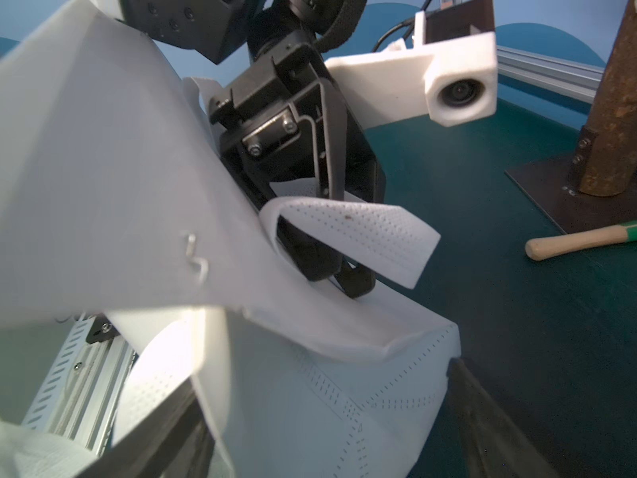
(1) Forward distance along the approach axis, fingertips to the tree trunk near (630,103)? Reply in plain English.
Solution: It's 218 millimeters.
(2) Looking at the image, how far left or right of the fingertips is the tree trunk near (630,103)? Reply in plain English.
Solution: It comes to 281 millimeters right.
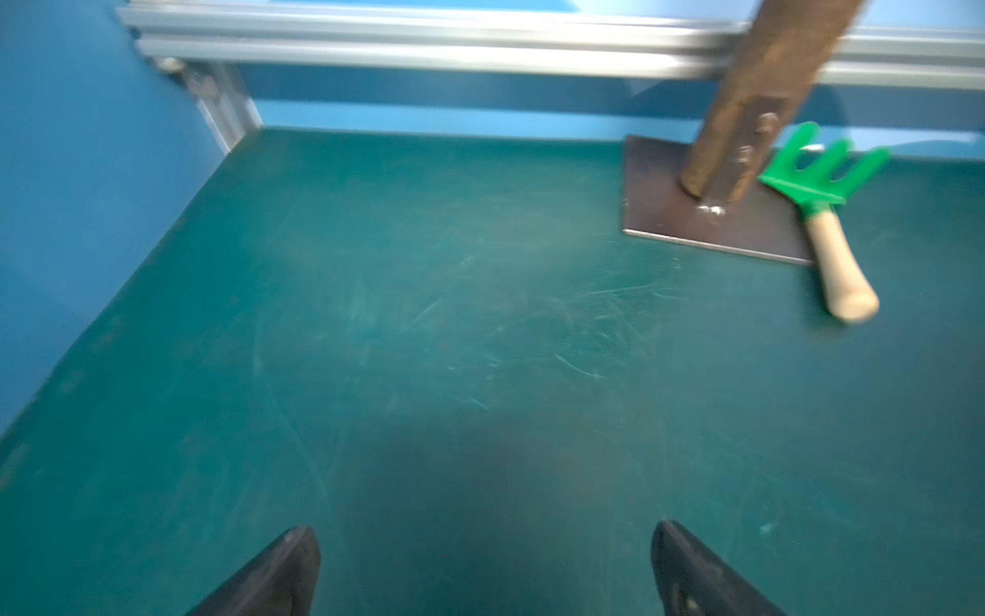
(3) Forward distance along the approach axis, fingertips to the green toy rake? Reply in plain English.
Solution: It's 227 millimeters.
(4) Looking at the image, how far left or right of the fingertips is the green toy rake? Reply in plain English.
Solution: It comes to 264 millimeters right.
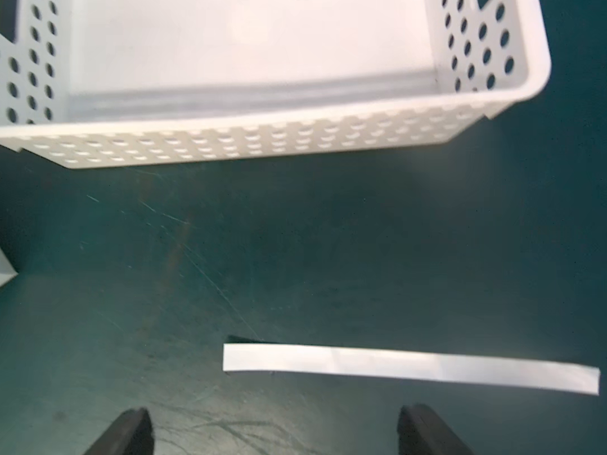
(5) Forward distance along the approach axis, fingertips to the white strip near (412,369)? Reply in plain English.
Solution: It's 118 millimeters.
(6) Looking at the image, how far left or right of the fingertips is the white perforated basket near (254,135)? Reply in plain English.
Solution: It comes to 13 millimeters left.
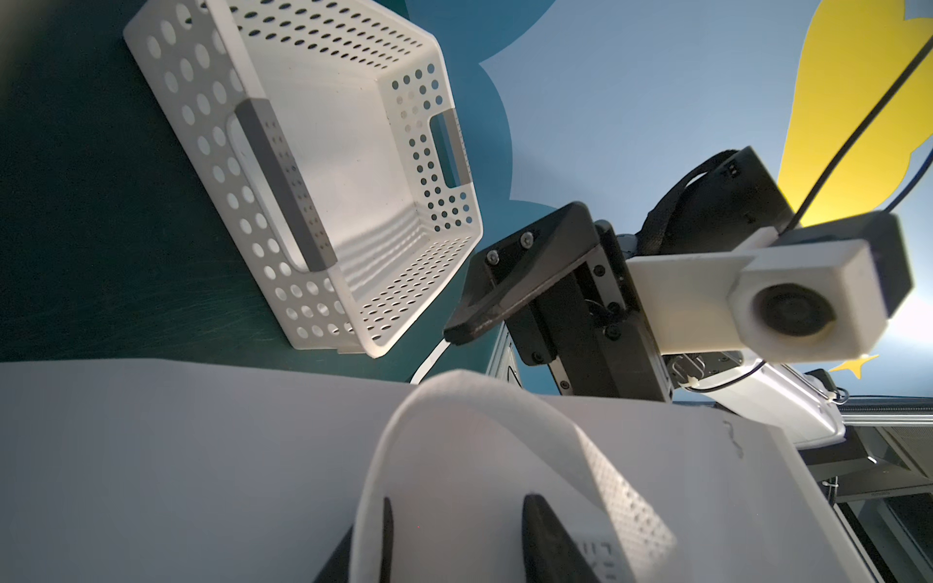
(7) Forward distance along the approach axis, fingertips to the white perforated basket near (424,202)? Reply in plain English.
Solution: It's 383 millimeters.
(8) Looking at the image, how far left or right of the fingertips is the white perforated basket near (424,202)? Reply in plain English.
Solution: It comes to 48 millimeters left.
